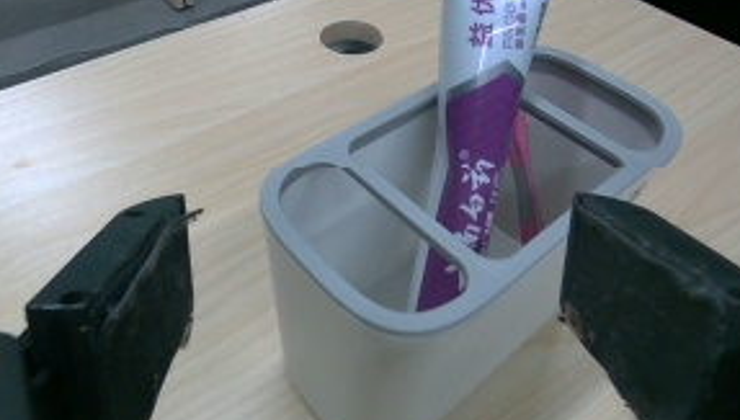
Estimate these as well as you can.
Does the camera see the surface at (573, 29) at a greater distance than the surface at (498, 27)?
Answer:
yes
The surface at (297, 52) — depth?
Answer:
Estimated at 16.5 inches.
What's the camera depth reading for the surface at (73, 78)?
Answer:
Maybe 14.9 inches.
